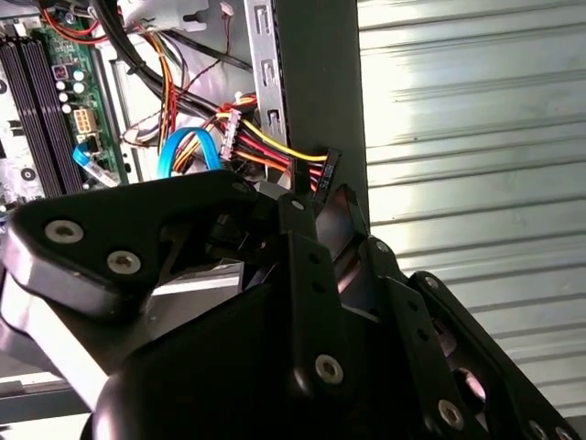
which is nearer, the black power connector at 325,175 or the surface at 293,333
The surface at 293,333

dist the surface at 106,114 to the black power connector at 325,175?
24.6cm

Is the surface at 374,213 or is the surface at 106,114 the farther one from the camera?
The surface at 374,213

depth check: the surface at 532,171 vs the surface at 368,253, which is farther
The surface at 532,171

If I'm looking through this camera, how far away is the surface at 323,370?
6.5cm

Depth of the surface at 152,262 from the viewer?
7.3cm

